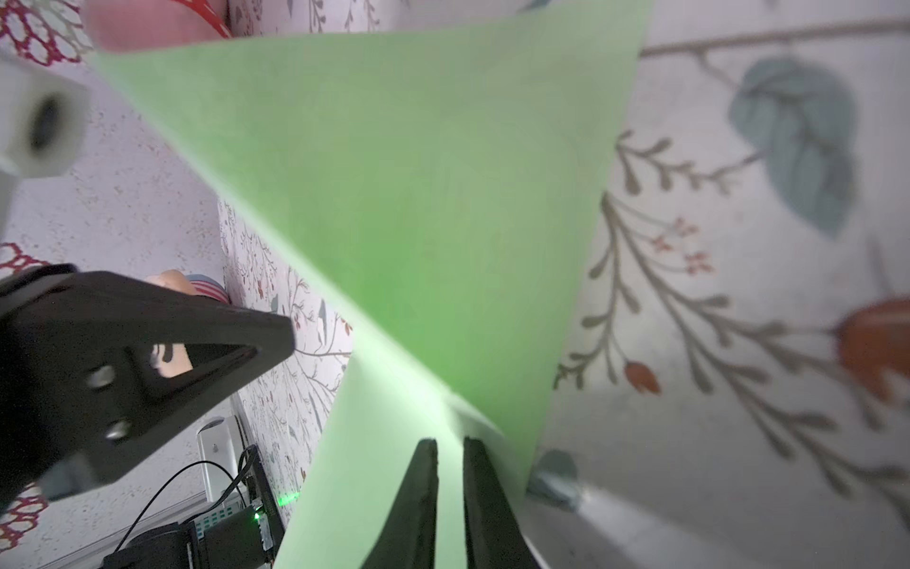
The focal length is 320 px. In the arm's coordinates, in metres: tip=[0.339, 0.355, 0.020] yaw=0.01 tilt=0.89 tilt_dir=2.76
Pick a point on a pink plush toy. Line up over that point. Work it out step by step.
Pink plush toy: pixel (124, 24)
Going straight down, the gripper lands at: (469, 445)
Error right in the picture ≈ -0.194 m
Error up in the picture ≈ 0.163 m
Picture right, in the arm's axes = (cos(yaw), sin(yaw)) = (cos(0.01), sin(0.01)) = (1.000, 0.010)
Picture up, in the arm's axes = (-sin(yaw), cos(yaw)) = (-0.010, 1.000)
Move = error right × picture right + error up × picture up = -0.194 × (1.000, 0.010) + 0.163 × (-0.010, 1.000) = (-0.196, 0.161) m
New position = tip + move = (0.339, 0.355) + (-0.196, 0.161) = (0.143, 0.516) m
Length of the move = √((-0.196)² + 0.161²) = 0.254 m
Lined up before the move (within 0.02 m)? 0.254 ≥ 0.02, so no
